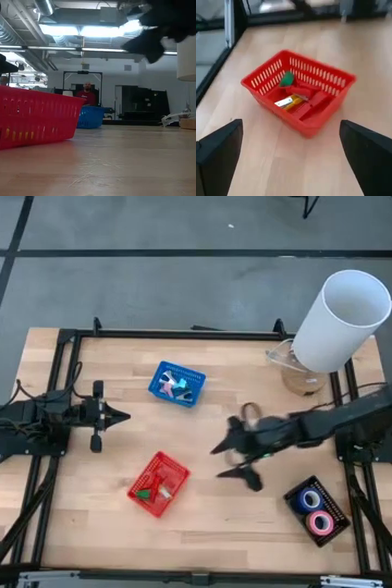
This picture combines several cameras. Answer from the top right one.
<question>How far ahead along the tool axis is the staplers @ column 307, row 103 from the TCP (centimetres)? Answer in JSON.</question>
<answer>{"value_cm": 18.8}</answer>
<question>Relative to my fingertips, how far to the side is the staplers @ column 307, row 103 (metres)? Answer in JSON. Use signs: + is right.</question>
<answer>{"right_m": 0.042}</answer>
